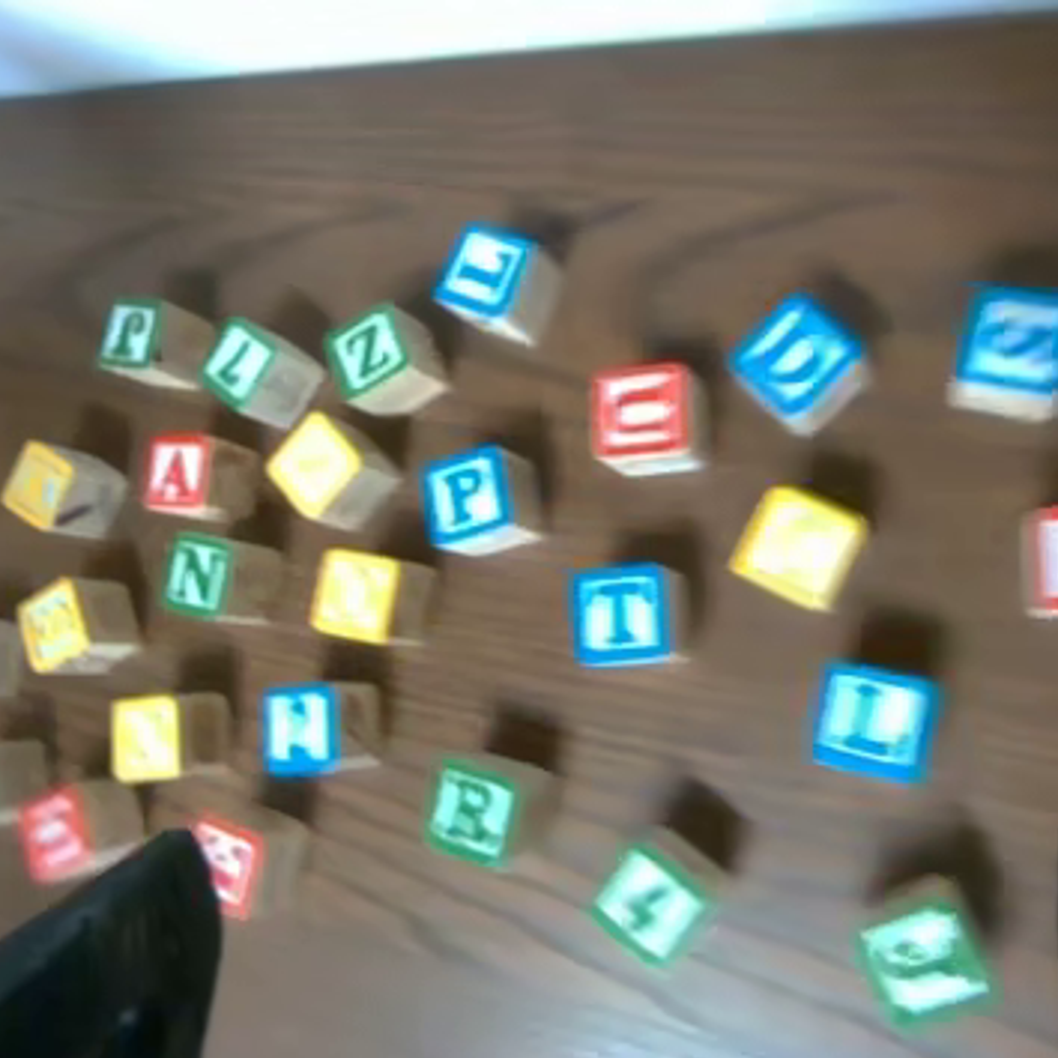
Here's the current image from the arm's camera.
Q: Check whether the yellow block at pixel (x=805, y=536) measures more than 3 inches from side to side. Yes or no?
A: No.
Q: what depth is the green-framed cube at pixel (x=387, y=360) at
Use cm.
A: Somewhere near 35.5 centimetres.
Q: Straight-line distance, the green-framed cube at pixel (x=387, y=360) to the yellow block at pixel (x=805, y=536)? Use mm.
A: Estimated: 166 millimetres.
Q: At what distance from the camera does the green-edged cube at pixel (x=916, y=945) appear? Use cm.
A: Estimated at 27.1 centimetres.
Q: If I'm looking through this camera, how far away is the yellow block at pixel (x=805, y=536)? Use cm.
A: Estimated at 29.7 centimetres.
